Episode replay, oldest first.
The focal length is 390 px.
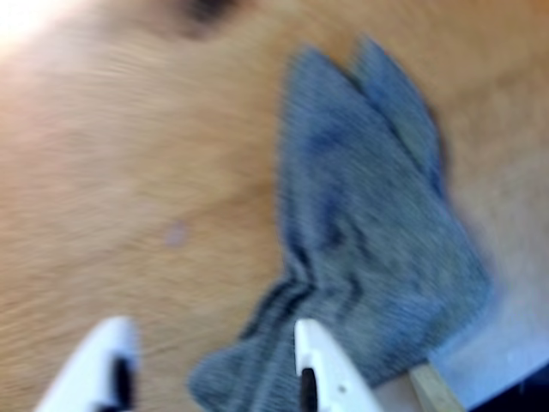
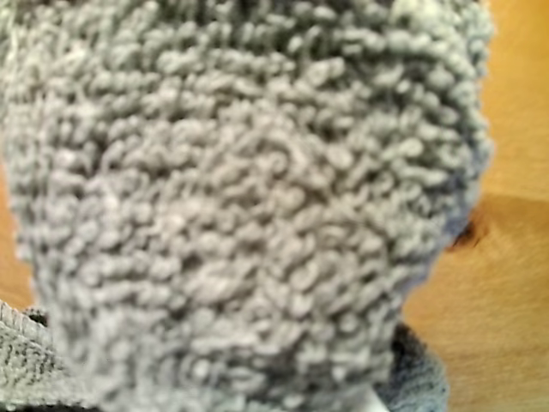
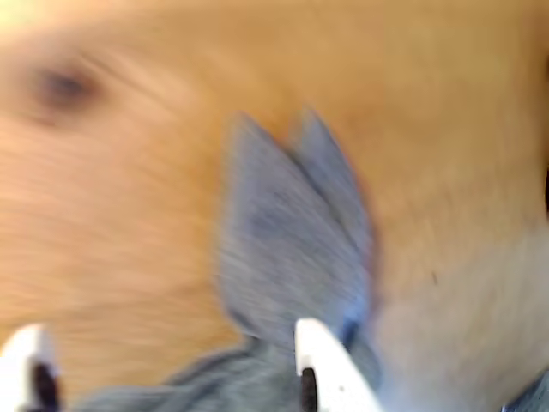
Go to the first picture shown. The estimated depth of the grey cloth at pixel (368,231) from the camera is 20.7 centimetres.
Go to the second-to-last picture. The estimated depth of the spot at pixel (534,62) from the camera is 16.1 centimetres.
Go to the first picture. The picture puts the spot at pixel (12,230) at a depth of 19.2 centimetres.
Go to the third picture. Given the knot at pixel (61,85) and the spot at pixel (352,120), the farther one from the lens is the spot at pixel (352,120).
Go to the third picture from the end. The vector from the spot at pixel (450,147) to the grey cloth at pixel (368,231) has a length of 7.0 centimetres.
